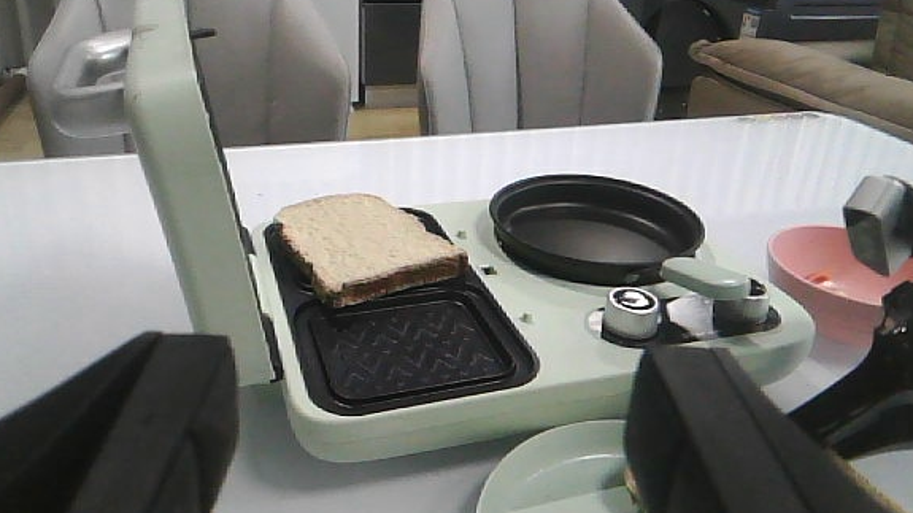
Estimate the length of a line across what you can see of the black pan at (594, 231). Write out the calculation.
Physical size: about 16.7 cm
Opposite edges: (494, 229), (704, 229)
Size in the image = 704 - 494 = 210 px
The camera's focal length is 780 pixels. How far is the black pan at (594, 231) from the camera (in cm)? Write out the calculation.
Depth = focal length * physical size / size in the image = 780 * 16.7 / 210 = 62.0 cm
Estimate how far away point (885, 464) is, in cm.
48.0
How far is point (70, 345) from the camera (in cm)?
55.7
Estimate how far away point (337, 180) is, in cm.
85.2
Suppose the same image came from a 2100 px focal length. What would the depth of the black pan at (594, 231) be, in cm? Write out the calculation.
Depth = focal length * physical size / size in the image = 2100 * 16.7 / 210 = 167.0 cm
